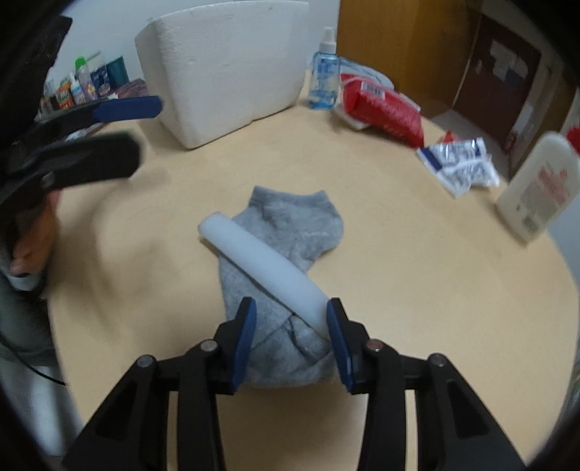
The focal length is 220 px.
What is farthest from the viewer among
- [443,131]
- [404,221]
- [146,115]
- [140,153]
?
[443,131]

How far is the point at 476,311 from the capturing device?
129 mm

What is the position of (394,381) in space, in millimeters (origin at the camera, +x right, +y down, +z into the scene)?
(34, 45, 58)

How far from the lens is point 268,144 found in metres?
0.220

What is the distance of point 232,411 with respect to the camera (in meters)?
0.099

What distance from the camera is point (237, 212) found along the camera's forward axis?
6.74 inches

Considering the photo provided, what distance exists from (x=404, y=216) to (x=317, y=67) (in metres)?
0.225

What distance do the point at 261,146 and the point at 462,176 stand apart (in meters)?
0.235

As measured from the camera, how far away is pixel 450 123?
2.013 metres

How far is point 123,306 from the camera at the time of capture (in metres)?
0.127

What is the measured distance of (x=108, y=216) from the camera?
16.9 centimetres

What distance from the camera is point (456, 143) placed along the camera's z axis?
0.207 m

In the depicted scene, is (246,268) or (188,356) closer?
(188,356)

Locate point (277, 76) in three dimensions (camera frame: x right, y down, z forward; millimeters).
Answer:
(-17, -205, 210)

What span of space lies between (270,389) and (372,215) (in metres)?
0.148

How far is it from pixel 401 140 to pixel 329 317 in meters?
0.250

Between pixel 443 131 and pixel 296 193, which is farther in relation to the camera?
pixel 443 131

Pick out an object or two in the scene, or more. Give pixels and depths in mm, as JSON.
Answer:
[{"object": "grey sock", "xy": [297, 225], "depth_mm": 158}, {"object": "white foam rod", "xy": [261, 261], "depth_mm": 133}, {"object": "round wooden table", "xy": [417, 272], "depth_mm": 148}]
